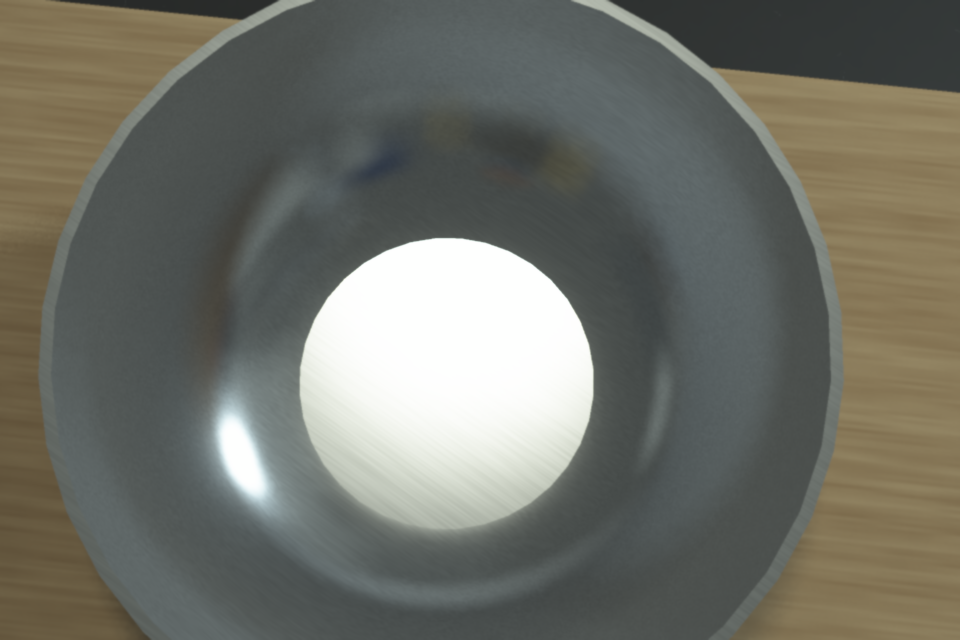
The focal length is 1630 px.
which one closer to camera, the spot at pixel <245, 12> or the spot at pixel <335, 342>? Answer in a sentence. -> Looking at the spot at pixel <245, 12> and the spot at pixel <335, 342>, what sits nearer the lens is the spot at pixel <335, 342>.
Straight-line distance, the bowl at <441, 334> to the spot at pixel <896, 38>? In centimetres, please. No need to be exact. Answer in a sentence. -> The vector from the bowl at <441, 334> to the spot at pixel <896, 38> has a length of 103 cm.
How do the bowl at <441, 334> and the spot at pixel <896, 38> compare, which is closer to the camera? Answer in a sentence. -> The nearer to the camera, of the bowl at <441, 334> and the spot at pixel <896, 38>, is the bowl at <441, 334>.
